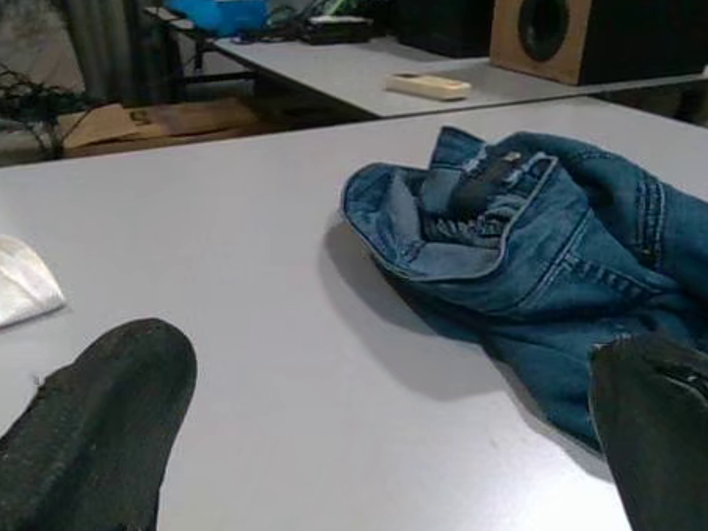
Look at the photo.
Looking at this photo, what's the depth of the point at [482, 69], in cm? Roughly 104.4 centimeters.
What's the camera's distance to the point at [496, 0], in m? Roughly 1.054 meters.
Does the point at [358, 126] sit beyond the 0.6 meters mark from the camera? Yes.
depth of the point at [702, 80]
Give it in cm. Roughly 102.1 centimeters.
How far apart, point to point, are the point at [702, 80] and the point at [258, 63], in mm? Roughly 713 millimeters.
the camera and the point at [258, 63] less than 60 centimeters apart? No.
